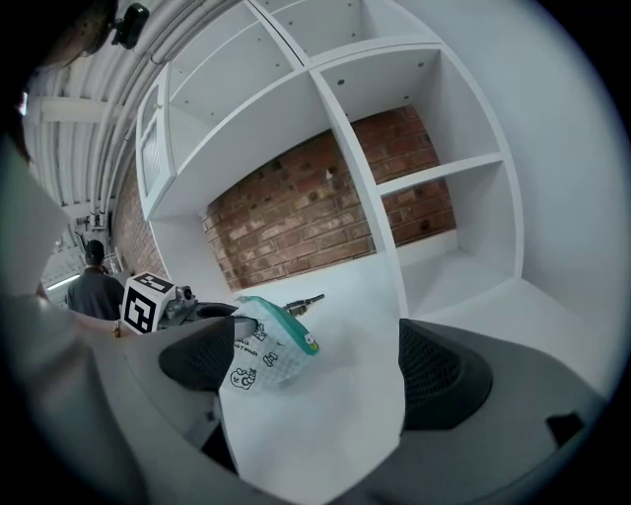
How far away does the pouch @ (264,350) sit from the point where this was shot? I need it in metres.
About 0.178 meters
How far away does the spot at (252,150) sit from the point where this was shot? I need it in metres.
About 0.366 meters
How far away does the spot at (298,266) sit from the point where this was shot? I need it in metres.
About 0.621 meters
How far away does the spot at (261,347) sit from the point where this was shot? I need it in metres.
About 0.179 meters
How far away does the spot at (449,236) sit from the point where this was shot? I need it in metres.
About 0.375 meters
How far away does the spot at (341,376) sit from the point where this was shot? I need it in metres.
About 0.179 meters
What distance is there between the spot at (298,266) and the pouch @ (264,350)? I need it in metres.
About 0.448 meters
